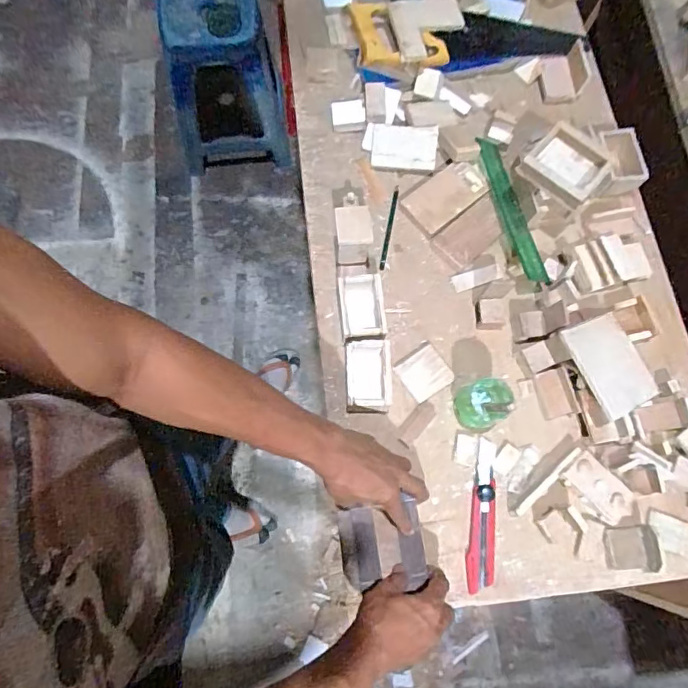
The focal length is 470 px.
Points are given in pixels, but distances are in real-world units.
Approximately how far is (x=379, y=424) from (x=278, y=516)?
0.89 m

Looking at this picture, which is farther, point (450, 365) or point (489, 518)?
point (450, 365)

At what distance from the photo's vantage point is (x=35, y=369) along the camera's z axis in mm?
284

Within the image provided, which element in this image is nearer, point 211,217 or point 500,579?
point 500,579

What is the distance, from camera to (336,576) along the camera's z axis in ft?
4.41

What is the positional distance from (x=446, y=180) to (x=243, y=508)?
1.06 metres

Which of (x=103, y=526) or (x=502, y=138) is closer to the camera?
(x=103, y=526)

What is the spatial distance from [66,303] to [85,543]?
168 mm

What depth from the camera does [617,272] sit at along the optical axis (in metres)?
0.68

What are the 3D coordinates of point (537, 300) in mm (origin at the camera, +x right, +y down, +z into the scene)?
(284, -64, 682)

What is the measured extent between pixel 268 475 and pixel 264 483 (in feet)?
0.09

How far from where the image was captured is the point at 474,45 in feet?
2.52

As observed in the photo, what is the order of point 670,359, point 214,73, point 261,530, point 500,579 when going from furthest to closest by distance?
point 214,73 > point 261,530 > point 670,359 > point 500,579

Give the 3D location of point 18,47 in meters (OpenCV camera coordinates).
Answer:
(-1.212, -1.103, 1.736)

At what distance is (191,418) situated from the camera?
0.39 meters

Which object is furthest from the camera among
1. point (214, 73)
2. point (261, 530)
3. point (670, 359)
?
point (214, 73)

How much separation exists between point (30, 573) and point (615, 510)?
62.3 cm

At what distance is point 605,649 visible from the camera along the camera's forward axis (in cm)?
134.4

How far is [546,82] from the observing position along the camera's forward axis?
30.65 inches

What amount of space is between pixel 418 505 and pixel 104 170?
1.64 metres

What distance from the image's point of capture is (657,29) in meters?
0.83

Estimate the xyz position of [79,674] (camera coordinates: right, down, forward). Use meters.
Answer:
(-0.162, 0.203, 0.286)

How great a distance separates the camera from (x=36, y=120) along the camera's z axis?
169.2cm
